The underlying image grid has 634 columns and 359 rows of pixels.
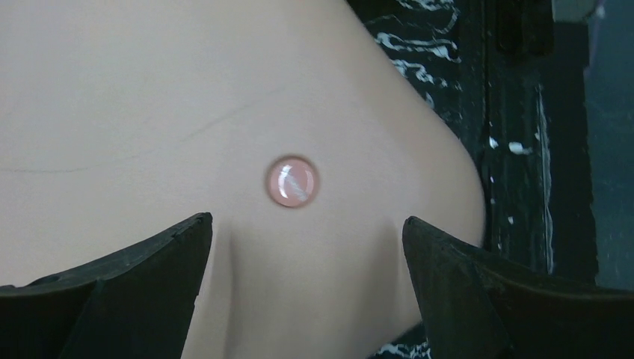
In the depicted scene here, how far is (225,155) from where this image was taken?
0.17 m

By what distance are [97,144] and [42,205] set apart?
44mm

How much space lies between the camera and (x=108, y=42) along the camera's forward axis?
19.0 cm

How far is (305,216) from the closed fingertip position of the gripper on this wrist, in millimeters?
18

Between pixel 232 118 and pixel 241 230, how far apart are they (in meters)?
0.06

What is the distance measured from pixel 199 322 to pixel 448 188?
0.496 feet

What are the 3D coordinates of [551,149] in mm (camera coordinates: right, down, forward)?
(297, -41, 394)

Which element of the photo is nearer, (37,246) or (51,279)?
(51,279)

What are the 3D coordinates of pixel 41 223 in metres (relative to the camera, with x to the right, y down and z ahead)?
(-0.147, 0.022, 0.174)

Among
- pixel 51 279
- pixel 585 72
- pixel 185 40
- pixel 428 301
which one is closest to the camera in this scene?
pixel 51 279

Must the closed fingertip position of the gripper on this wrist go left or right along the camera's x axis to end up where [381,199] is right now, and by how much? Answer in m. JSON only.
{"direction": "right", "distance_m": 0.040}

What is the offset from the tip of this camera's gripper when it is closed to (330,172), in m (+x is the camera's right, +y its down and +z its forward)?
(0.013, -0.023, 0.022)

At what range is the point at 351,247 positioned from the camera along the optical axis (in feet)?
0.55

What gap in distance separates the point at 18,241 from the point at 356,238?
0.601 feet

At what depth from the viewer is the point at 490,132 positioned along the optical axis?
16.00 inches

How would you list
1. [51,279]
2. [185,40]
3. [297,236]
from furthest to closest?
[185,40] > [297,236] > [51,279]

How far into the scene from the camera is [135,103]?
18.2cm

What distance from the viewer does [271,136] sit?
0.17 metres

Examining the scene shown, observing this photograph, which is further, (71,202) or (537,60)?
(537,60)

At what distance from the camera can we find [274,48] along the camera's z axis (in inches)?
7.18

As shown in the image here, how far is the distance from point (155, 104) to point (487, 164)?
0.38m

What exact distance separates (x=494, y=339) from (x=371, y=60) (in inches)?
6.18

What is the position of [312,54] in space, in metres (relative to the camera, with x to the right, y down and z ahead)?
(0.001, -0.072, 0.182)

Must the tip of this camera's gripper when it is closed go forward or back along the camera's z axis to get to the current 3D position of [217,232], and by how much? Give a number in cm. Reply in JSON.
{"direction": "forward", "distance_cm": 1.9}

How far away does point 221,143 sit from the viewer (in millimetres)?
175

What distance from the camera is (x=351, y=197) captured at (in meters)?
0.17

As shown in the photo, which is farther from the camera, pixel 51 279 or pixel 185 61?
pixel 185 61
